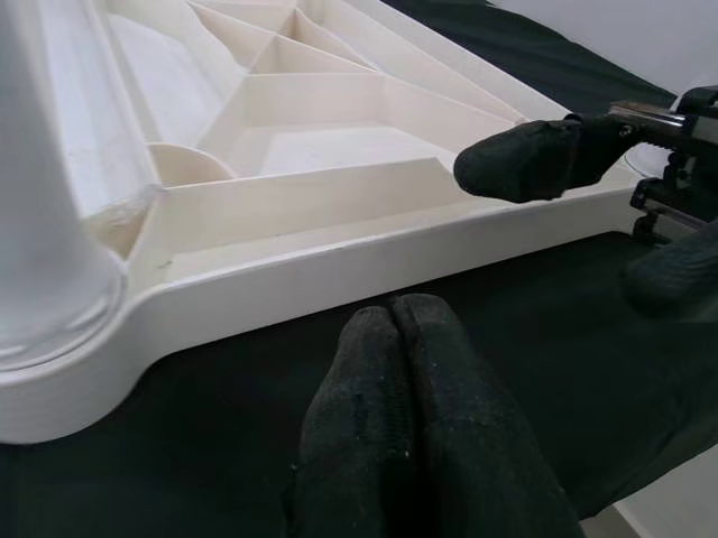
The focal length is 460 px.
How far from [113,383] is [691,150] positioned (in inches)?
8.49

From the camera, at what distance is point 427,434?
0.062 meters

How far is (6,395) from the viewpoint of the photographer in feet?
0.363

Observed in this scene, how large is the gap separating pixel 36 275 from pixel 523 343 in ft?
0.564

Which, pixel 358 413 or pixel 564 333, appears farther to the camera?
pixel 564 333

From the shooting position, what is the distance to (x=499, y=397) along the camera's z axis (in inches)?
2.53

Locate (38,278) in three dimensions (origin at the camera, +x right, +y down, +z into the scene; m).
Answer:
(-0.075, 0.003, 0.105)

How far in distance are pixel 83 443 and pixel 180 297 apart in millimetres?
51

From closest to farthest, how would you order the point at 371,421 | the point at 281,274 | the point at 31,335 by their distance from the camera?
the point at 371,421 < the point at 31,335 < the point at 281,274

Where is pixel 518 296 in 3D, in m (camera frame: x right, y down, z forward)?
(0.072, 0.013, 0.211)

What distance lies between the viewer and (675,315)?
11.1cm

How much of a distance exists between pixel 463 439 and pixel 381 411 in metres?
0.012

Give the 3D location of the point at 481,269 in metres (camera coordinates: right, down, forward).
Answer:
(0.056, 0.001, 0.218)

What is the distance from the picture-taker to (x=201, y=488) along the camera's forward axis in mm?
134

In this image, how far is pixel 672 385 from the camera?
19.7cm

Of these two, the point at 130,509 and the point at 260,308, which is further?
the point at 260,308

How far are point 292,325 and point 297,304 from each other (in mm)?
11

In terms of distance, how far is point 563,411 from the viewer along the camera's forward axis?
17.8cm

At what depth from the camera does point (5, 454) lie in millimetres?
124

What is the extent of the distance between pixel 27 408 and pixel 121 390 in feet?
0.092

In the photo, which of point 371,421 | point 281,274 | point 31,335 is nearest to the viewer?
point 371,421

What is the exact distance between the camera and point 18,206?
0.093 meters
